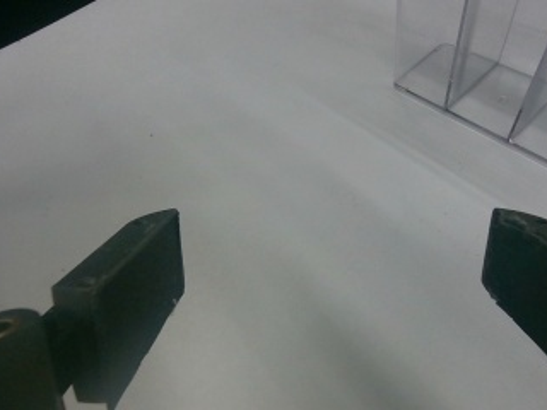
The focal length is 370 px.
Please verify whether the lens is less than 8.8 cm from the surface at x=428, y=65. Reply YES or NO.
NO.

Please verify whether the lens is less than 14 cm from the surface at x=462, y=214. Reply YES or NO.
NO.

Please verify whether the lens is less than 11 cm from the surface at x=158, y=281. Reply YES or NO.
YES.

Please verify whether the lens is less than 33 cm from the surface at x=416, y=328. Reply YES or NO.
YES.

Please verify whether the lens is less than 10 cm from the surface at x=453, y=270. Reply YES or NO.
NO.

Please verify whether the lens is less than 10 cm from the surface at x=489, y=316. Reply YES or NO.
NO.

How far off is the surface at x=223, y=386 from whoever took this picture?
16 cm.

